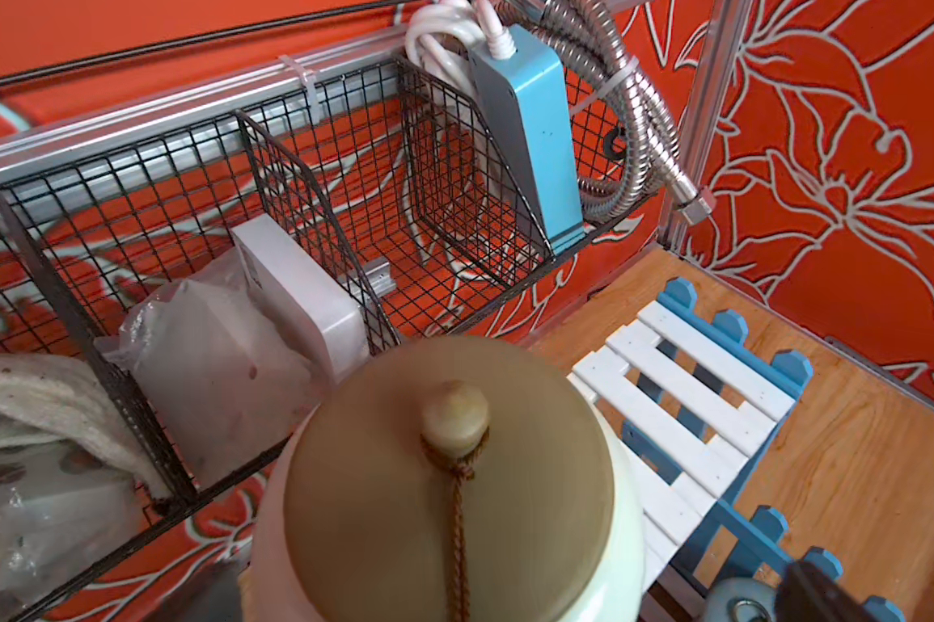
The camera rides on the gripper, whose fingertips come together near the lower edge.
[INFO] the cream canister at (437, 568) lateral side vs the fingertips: left
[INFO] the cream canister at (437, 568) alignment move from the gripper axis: 17 millimetres to the left, then 38 millimetres down
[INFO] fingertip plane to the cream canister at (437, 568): 32 millimetres
